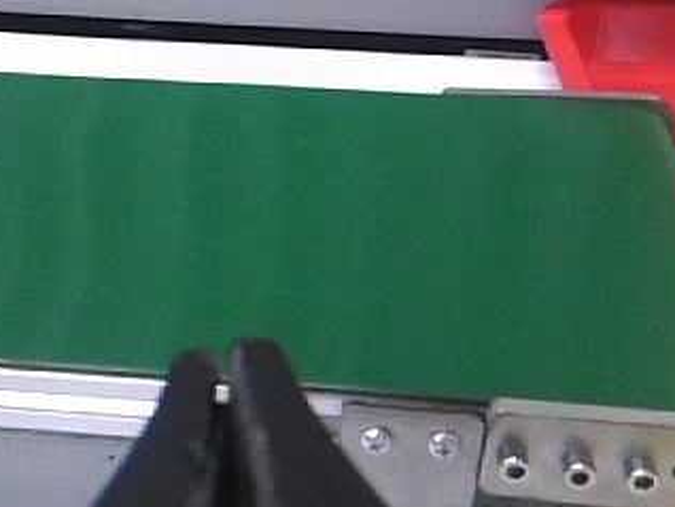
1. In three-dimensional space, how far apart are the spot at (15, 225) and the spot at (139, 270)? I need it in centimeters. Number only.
4.3
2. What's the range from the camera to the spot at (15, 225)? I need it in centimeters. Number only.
29.8
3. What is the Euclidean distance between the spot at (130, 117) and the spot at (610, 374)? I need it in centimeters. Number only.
17.5
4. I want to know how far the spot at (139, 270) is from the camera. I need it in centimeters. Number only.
28.6
